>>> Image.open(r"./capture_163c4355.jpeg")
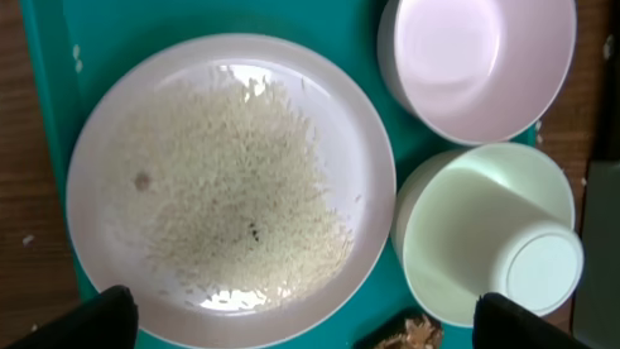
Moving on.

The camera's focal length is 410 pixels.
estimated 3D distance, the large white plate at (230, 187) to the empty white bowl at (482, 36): 7in
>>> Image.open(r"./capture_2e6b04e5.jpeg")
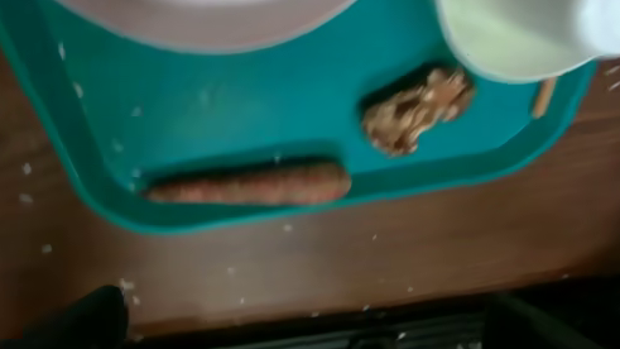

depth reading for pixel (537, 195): 13in
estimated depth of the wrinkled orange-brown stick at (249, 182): 9in
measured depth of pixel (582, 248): 15in
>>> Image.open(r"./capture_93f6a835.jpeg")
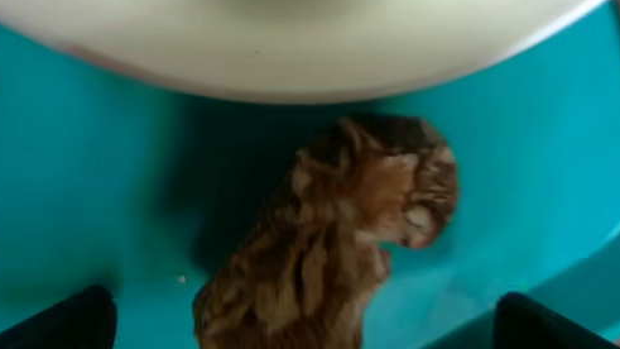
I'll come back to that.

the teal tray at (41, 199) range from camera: 4in
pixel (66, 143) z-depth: 4in
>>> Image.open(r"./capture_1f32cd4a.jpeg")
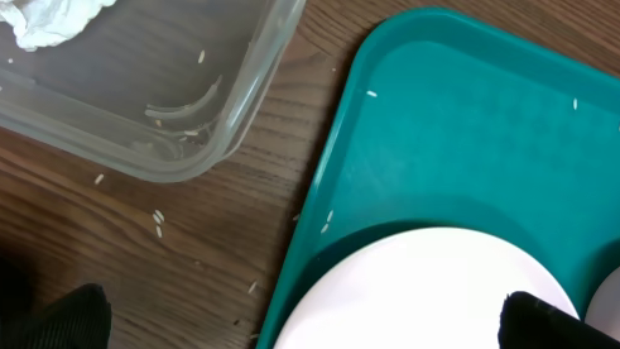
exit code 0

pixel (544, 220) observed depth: 10in
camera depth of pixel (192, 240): 9in
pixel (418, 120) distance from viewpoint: 9in
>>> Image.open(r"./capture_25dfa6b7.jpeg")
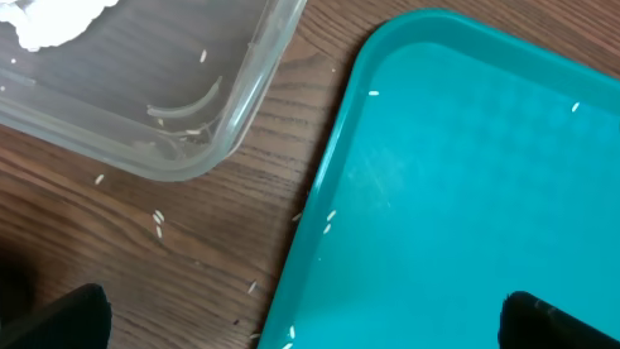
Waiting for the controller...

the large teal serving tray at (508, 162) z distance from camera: 10in
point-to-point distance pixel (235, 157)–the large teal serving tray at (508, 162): 6in
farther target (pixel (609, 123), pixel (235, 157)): pixel (609, 123)
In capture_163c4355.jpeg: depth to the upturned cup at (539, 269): 8in
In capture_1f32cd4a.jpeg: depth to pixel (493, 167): 10in
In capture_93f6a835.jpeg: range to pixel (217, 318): 4in
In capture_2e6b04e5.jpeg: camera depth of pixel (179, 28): 7in
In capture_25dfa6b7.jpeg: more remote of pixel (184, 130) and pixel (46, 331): pixel (184, 130)
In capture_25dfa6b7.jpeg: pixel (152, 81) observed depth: 8in
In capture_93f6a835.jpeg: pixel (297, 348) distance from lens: 3in
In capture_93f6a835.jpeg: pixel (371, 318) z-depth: 5in
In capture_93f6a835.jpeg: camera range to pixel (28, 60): 3in
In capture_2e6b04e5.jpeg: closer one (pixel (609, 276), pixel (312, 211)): pixel (312, 211)
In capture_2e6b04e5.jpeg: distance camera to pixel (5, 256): 10in
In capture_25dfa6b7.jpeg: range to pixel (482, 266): 10in
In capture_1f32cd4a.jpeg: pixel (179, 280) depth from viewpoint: 9in
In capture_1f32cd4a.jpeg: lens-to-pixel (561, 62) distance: 9in
